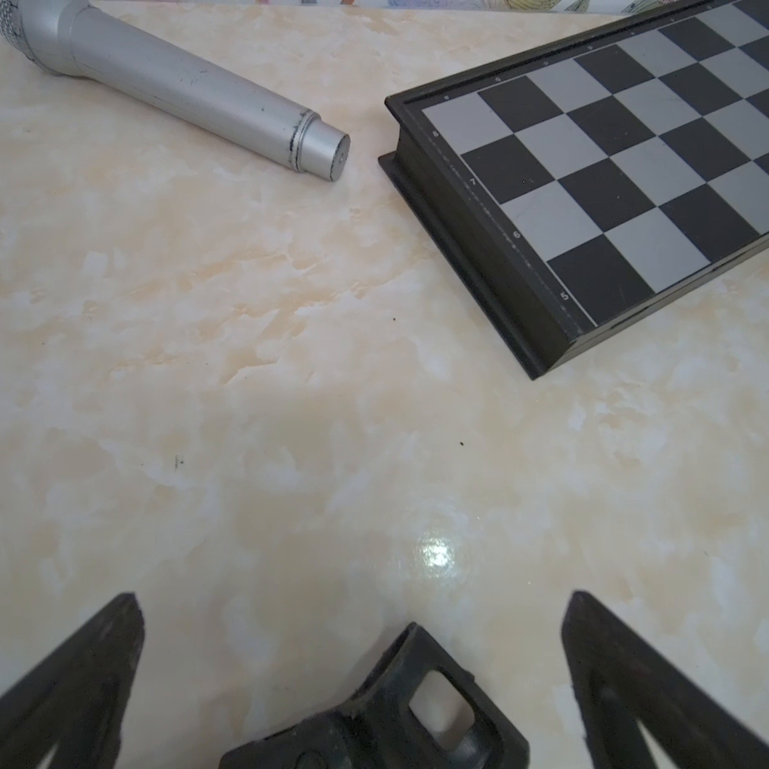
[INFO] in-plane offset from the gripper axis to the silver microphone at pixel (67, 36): left 16 centimetres, up 14 centimetres
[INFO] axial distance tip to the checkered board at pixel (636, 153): 18 centimetres
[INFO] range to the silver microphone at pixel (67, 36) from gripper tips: 31 centimetres
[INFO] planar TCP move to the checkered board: right 14 centimetres, up 8 centimetres
